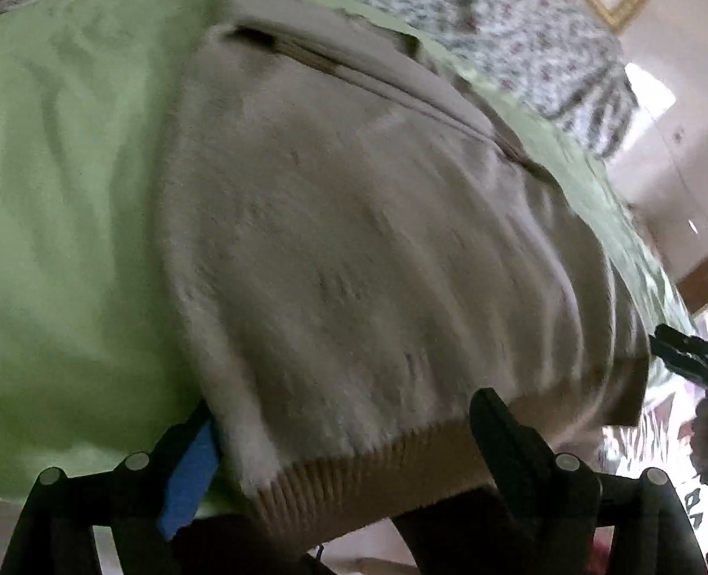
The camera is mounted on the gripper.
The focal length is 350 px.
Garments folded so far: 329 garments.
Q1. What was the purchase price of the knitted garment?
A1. The photo cannot show its price.

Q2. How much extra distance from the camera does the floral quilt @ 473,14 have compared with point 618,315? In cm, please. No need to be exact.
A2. 23

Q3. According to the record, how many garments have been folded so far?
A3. 329 garments.

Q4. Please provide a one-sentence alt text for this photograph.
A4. Black gripper fingers are positioned at the ribbed edge of a brownish-grey knitted garment lying on a green sheet.

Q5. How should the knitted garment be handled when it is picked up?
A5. Grip it gently, without stretching the knit.

